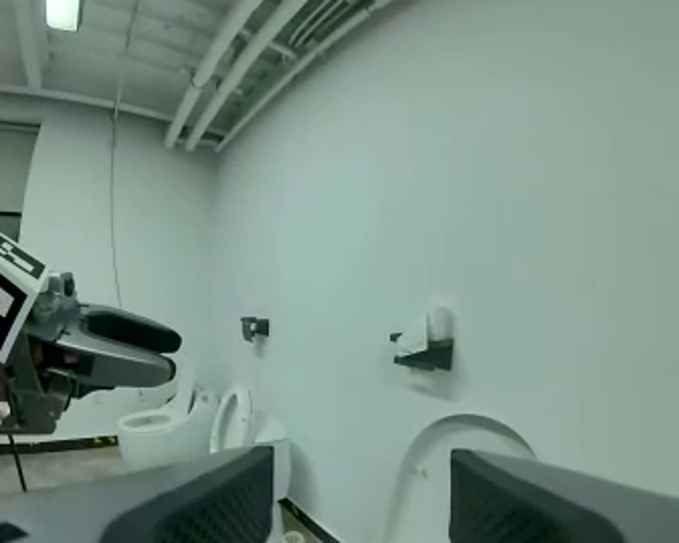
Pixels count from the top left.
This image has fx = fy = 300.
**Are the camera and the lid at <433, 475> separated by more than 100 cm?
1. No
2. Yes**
1. No

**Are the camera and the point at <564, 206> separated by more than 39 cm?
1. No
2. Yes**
2. Yes

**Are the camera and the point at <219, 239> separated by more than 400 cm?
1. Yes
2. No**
2. No

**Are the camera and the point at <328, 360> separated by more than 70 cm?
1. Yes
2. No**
1. Yes

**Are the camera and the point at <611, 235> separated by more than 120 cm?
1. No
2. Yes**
1. No

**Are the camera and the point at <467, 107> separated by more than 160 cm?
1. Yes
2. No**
2. No

